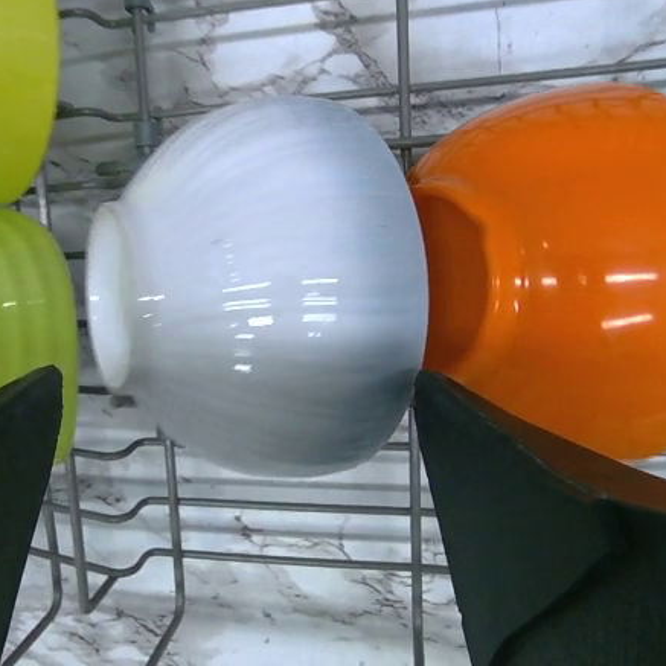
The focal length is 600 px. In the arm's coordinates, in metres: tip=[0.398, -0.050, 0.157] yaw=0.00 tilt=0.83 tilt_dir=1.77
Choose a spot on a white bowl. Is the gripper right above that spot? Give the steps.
White bowl: at (256, 278)
Where the gripper would land: (237, 383)
Error right in the image ≈ 0.007 m
Error up in the image ≈ 0.027 m
Image right, in the arm's axes = (cos(yaw), sin(yaw)) = (cos(0.00), sin(0.00)) = (1.000, 0.000)
Image up, in the arm's axes = (-sin(yaw), cos(yaw)) = (0.000, 1.000)
Move = error right × image right + error up × image up = 0.007 × (1.000, 0.000) + 0.027 × (0.000, 1.000) = (0.007, 0.027) m
Goal = tip + move = (0.398, -0.050) + (0.007, 0.027) = (0.405, -0.023) m
Length of the move = √(0.007² + 0.027²) = 0.028 m
Lined up (within 0.02 m)? 0.028 ≥ 0.02, so no
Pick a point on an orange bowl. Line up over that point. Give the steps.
Orange bowl: at (582, 209)
Where the gripper would land: (237, 383)
Error right in the image ≈ 0.082 m
Error up in the image ≈ 0.043 m
Image right, in the arm's axes = (cos(yaw), sin(yaw)) = (cos(0.00), sin(0.00)) = (1.000, 0.000)
Image up, in the arm's axes = (-sin(yaw), cos(yaw)) = (0.000, 1.000)
Move = error right × image right + error up × image up = 0.082 × (1.000, 0.000) + 0.043 × (0.000, 1.000) = (0.082, 0.043) m
Goal = tip + move = (0.398, -0.050) + (0.082, 0.043) = (0.480, -0.007) m
Length of the move = √(0.082² + 0.043²) = 0.093 m
Lined up already (within 0.02 m)? 0.093 ≥ 0.02, so no
